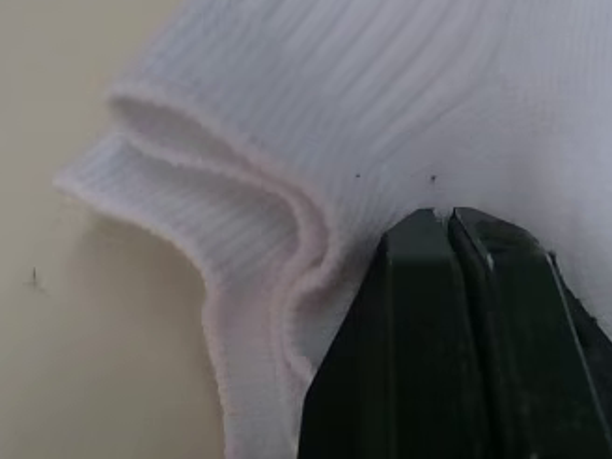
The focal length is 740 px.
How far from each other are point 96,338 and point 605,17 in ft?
0.277

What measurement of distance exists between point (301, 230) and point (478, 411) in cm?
3.6

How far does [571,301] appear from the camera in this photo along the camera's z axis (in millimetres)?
70

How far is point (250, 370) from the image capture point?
90 millimetres

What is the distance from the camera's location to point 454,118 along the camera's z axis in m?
0.099

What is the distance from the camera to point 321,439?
0.214 feet

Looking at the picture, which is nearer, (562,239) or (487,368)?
(487,368)

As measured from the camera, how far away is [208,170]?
90mm

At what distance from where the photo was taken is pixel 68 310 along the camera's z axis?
10.3 centimetres

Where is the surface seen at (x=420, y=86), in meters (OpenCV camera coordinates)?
(0.015, -0.019, 0.098)

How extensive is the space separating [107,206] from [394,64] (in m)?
0.041

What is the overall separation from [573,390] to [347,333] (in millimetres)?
22

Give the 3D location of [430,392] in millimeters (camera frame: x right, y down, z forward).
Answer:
(10, 13, 61)

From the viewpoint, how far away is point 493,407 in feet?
0.199

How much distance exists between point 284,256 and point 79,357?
0.032 m

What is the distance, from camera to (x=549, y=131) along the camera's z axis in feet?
0.326

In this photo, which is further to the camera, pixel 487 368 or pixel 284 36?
pixel 284 36

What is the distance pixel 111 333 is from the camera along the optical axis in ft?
0.329

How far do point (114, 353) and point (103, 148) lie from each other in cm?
2.6

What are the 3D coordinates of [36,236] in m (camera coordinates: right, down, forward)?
(-0.037, 0.001, 0.108)
